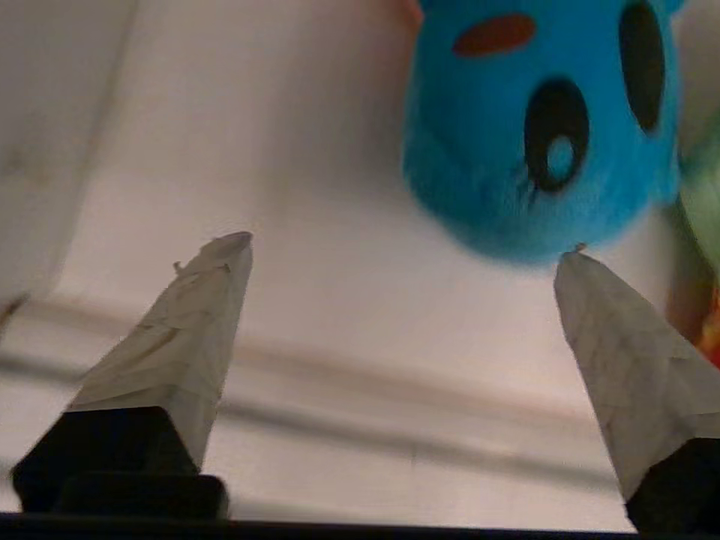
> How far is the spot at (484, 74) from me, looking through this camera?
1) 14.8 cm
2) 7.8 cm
1
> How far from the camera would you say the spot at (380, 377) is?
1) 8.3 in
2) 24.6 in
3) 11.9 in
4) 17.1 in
1
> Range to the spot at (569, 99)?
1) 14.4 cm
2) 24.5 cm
1
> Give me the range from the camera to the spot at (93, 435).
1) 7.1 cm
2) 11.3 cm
1
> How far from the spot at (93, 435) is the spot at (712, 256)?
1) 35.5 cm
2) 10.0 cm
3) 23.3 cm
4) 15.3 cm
3
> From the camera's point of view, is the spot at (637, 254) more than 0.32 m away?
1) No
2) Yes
1
